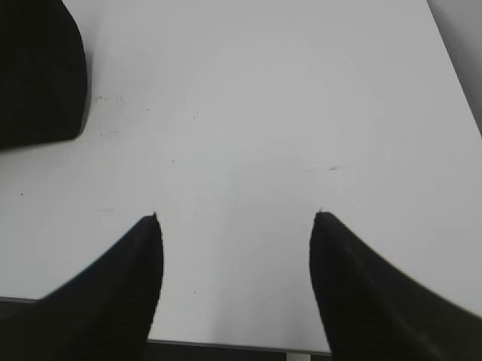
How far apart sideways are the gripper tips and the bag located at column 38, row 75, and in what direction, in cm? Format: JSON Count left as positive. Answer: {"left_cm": 18.3}
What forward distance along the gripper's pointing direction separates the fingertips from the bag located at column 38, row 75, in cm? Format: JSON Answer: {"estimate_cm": 25.8}
